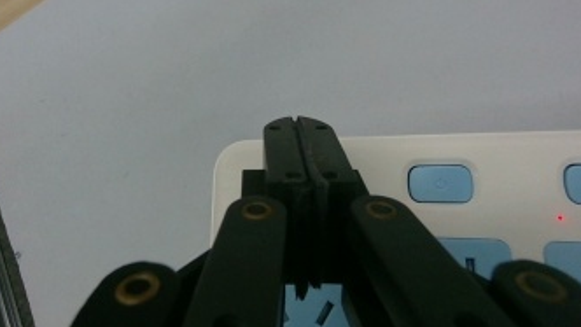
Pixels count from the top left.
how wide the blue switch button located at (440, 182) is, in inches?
~0.4 in

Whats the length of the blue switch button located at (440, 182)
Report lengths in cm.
~1.8 cm

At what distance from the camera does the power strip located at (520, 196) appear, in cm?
~10.9 cm

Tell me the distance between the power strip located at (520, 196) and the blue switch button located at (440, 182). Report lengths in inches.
~0.9 in

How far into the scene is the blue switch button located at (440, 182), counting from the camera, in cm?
~11.5 cm

